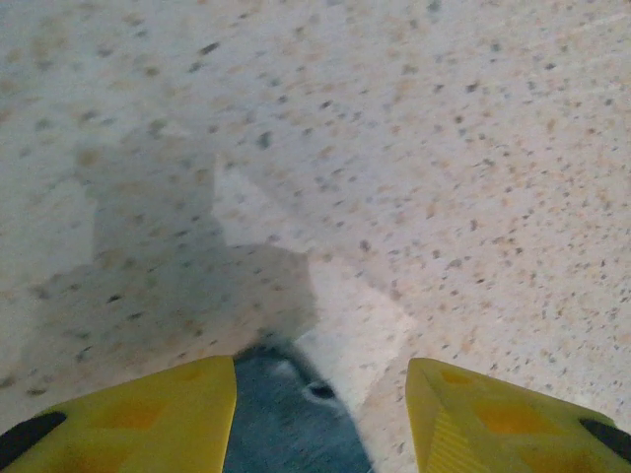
Between the surface at 560,363 and the surface at 315,455, which is at greater depth?
A: the surface at 315,455
B: the surface at 560,363
Answer:
B
How far away does the desk located at 444,148 sit from the point where this was shot?
A: 7.4 centimeters
B: 12.8 centimeters
Answer:
B
Estimate the camera's range to the dark slate-blue t-shirt located at 287,425.
A: 6.2 centimeters
B: 11.7 centimeters
C: 22.1 centimeters
D: 3.3 centimeters
Answer:
B
whats closer to the camera the surface at 546,406 or the surface at 355,446
A: the surface at 355,446
B: the surface at 546,406
Answer:
B
Please determine how far apart the surface at 194,310 and the surface at 244,154 are.
A: 4.5 centimeters
B: 2.6 centimeters
C: 1.5 centimeters
Answer:
A
is the camera less than 20 centimeters away from the surface at 231,332
A: No
B: Yes
Answer:
B
What distance is the surface at 194,310 from the camera at?
A: 10.5 centimeters
B: 18.0 centimeters
C: 6.1 centimeters
Answer:
A
